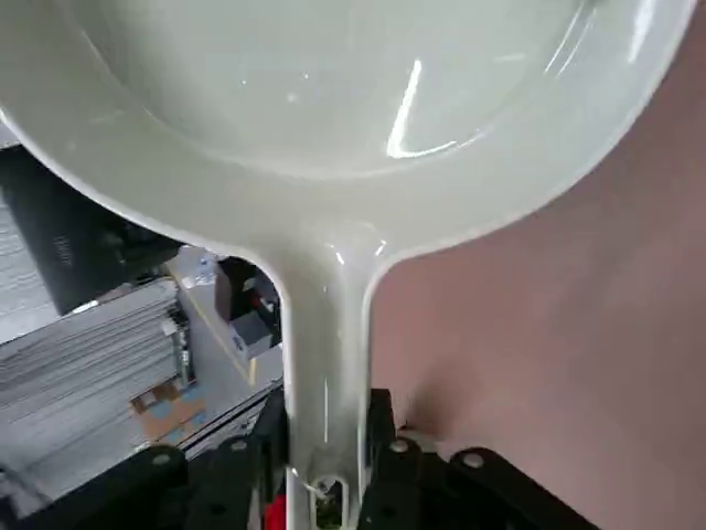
<question>The surface at (430, 137) vs the surface at (634, 130): is the first one farther from the camera? (Y/N)</question>
<answer>N</answer>
<question>From where this photo was taken, how far away is the dustpan at (321, 188), in metres? A rough figure will do.</question>
<answer>approx. 0.17 m</answer>
<question>How far does the surface at (459, 192) lie from the point of view of this shot, in metres? A rough figure will do.</question>
<answer>approx. 0.16 m</answer>
